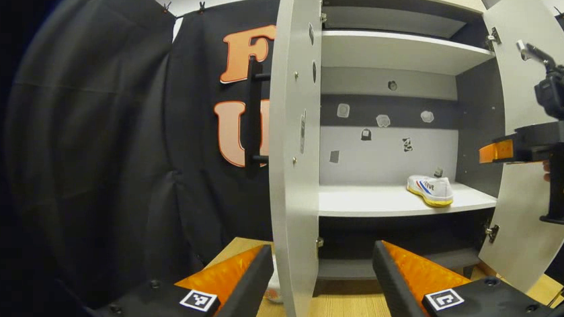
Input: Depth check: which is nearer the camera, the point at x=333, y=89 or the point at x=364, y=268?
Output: the point at x=364, y=268
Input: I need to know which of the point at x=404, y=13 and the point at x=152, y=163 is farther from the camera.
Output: the point at x=152, y=163
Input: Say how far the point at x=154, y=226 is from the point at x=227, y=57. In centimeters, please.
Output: around 99 centimetres
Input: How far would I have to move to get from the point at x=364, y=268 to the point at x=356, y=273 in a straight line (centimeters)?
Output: around 3 centimetres
